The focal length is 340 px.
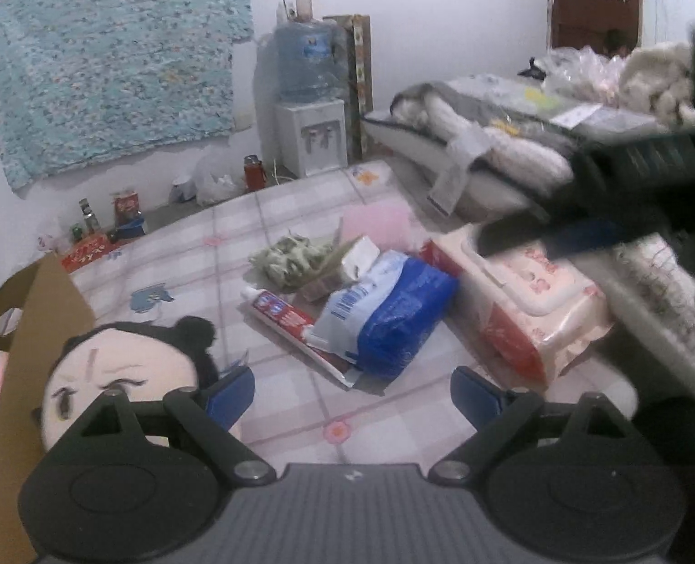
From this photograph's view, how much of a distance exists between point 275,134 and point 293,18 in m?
0.587

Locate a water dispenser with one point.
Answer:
(311, 131)

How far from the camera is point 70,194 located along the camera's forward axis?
1.204m

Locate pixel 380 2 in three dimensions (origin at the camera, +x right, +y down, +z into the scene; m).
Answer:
(0.154, -1.352, 1.235)

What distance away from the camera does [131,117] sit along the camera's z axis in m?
1.184

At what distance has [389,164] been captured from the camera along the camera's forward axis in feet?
1.754

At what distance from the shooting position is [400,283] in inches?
11.40

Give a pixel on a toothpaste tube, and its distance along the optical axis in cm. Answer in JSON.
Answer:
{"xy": [281, 313], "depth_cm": 30.9}

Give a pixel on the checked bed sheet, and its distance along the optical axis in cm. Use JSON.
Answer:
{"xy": [277, 217], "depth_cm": 46.8}

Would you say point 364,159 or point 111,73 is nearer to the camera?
point 111,73

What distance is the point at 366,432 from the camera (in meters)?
0.237

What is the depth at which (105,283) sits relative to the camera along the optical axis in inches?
16.13

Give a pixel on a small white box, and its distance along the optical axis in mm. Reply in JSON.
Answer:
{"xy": [361, 256], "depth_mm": 303}

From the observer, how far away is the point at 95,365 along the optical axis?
6.68 inches

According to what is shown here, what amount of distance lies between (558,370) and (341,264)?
8.13 inches

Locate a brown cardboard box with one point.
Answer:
(40, 299)

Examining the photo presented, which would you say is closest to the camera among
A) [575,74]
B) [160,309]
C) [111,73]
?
[160,309]

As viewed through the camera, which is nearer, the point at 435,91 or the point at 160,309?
the point at 160,309

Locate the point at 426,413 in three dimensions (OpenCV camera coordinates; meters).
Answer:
(0.060, 0.100, 0.242)

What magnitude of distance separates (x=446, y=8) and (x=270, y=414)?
2.020 metres

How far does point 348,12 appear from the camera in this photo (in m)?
1.221

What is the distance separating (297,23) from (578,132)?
1.274 metres
